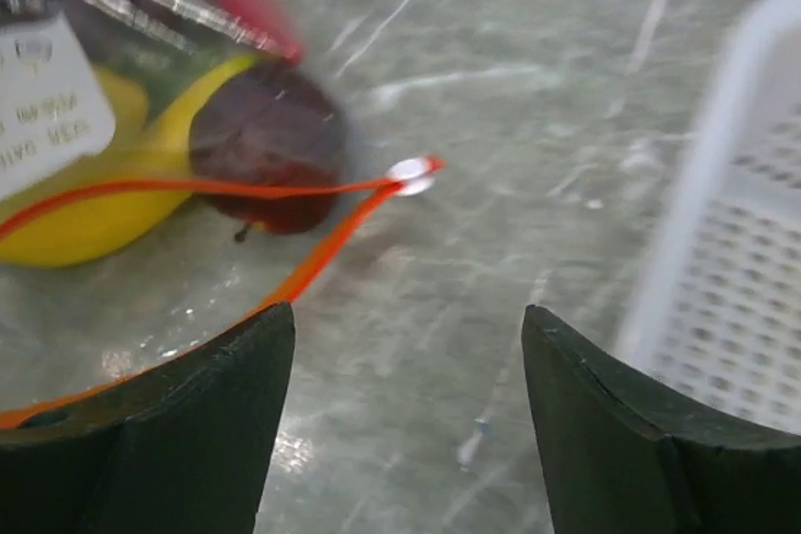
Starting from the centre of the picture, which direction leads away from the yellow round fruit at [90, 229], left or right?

right

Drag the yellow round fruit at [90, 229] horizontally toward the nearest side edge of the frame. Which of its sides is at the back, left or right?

right

